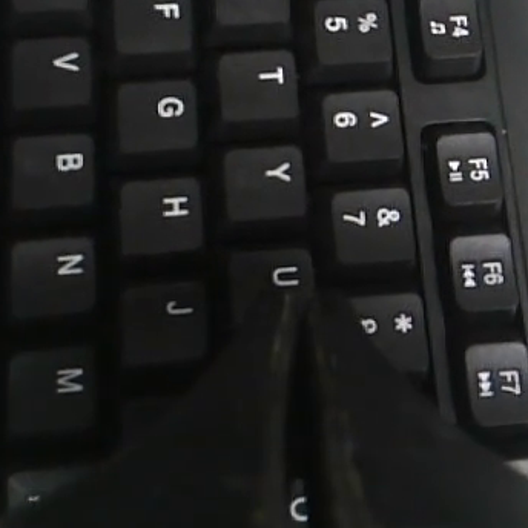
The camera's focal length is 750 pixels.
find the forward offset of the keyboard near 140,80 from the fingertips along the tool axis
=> approx. 4.0 cm
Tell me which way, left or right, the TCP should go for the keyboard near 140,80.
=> left
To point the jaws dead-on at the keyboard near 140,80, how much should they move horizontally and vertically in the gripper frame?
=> left by 3.0 cm, then up by 4.0 cm
